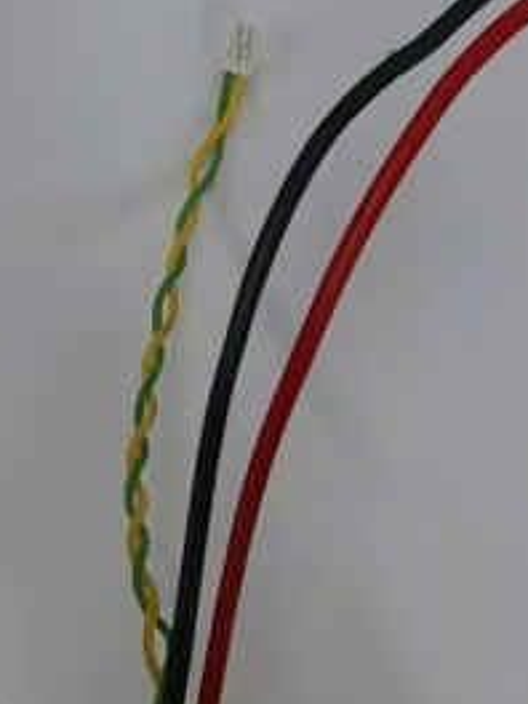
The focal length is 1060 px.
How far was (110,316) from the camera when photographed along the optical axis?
136mm

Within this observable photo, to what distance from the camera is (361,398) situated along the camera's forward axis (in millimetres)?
140

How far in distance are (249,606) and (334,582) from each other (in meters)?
0.01

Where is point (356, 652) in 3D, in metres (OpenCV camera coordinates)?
(0.013, 0.043, 0.148)

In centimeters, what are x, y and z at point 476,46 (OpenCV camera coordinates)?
(2.3, -3.3, 12.5)

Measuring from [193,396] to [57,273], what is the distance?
24 mm

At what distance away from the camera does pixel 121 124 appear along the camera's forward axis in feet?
0.43

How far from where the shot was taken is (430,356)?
0.14 metres

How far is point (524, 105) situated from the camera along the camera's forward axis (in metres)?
0.13

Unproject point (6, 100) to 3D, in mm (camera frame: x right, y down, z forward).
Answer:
(-31, -30, 130)

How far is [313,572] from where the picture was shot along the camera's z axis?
5.71 inches

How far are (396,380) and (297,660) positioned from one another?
0.04m

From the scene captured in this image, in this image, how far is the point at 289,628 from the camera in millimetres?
147

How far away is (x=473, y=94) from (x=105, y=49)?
0.143 feet

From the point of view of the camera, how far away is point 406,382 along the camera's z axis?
0.14m

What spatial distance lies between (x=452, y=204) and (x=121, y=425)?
0.164 ft

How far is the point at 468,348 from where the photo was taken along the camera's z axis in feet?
0.45

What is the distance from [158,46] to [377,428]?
0.179 ft
